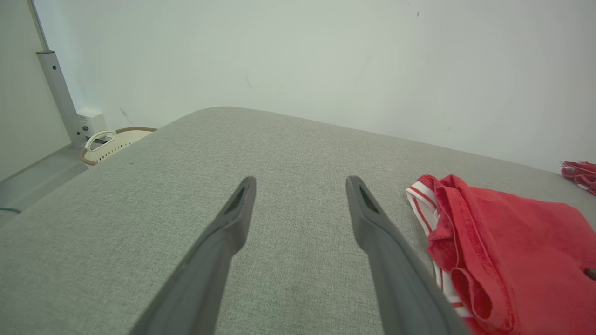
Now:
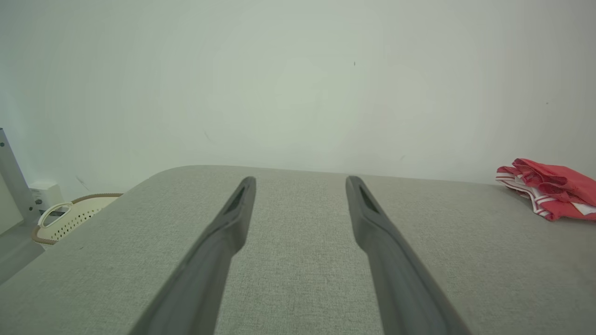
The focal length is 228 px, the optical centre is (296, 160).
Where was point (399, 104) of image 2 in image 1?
[463, 68]
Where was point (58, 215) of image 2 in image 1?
[102, 143]
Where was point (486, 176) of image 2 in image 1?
[540, 163]
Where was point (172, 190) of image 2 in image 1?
[214, 125]
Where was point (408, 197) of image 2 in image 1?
[460, 167]
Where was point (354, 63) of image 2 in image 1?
[420, 13]
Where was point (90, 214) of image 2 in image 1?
[131, 145]
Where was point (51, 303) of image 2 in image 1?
[102, 208]
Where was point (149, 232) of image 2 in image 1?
[194, 158]
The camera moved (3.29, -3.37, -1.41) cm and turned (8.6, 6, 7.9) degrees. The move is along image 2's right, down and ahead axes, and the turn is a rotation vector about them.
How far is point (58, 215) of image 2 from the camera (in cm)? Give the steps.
In image 1: (102, 143)
Lens distortion: too large to triangulate
Depth ~ 66.8 cm
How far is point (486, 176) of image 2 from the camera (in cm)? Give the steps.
In image 1: (540, 163)
Lens distortion: too large to triangulate
Depth ~ 66.0 cm
